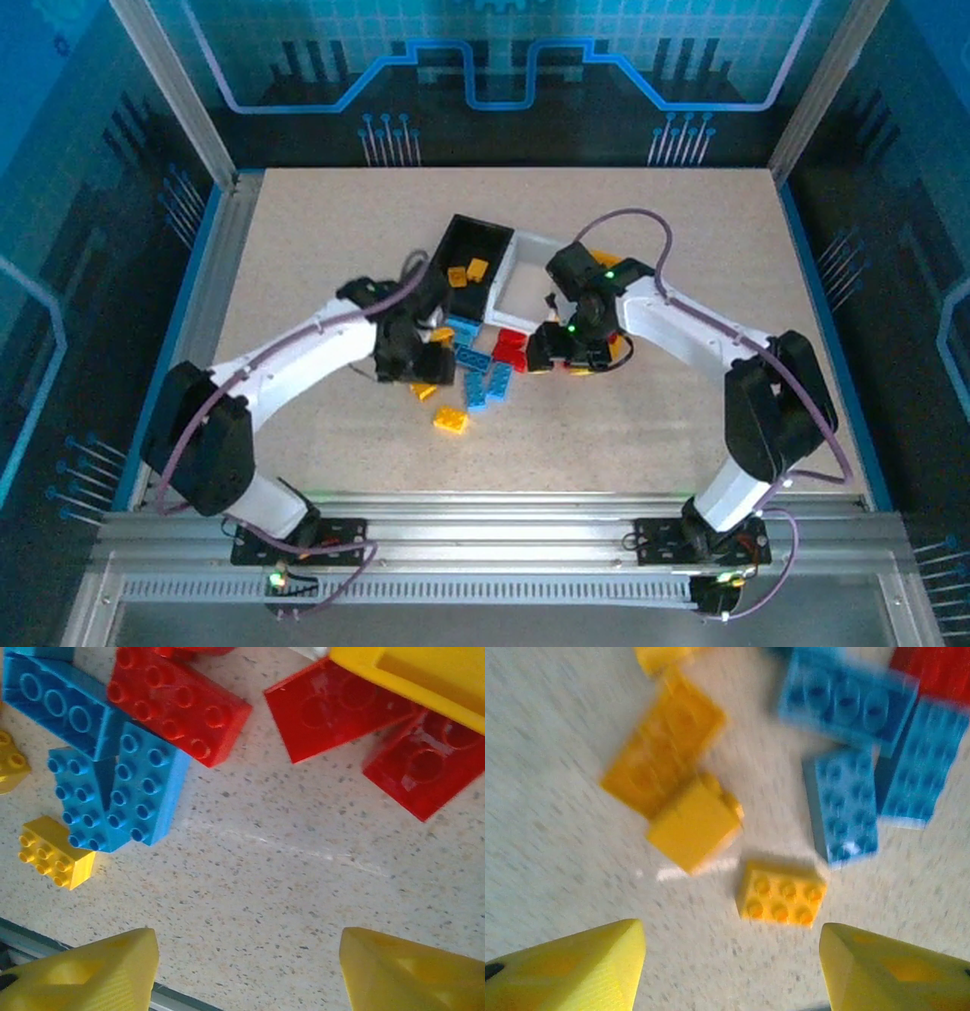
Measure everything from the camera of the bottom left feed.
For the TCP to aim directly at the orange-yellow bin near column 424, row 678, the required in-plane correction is 2.1 inches right and 2.9 inches up.
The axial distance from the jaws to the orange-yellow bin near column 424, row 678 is 1.2 inches.
